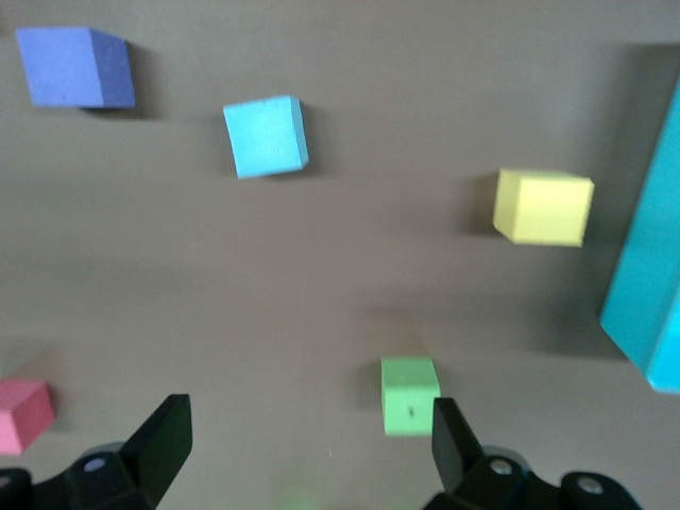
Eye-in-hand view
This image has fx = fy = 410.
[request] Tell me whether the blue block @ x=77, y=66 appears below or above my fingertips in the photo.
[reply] Above.
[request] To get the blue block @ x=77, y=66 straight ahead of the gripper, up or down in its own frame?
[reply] Up.
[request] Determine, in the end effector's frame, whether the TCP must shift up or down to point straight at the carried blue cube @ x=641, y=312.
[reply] Down.
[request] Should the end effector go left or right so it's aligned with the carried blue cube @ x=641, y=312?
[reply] Right.
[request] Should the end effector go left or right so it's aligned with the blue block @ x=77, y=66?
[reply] Left.
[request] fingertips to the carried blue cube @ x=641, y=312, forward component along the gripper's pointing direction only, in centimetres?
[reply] 23.8 cm.
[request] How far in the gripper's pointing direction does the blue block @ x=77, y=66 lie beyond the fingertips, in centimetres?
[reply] 20.5 cm.
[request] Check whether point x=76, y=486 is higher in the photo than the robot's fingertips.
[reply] No.
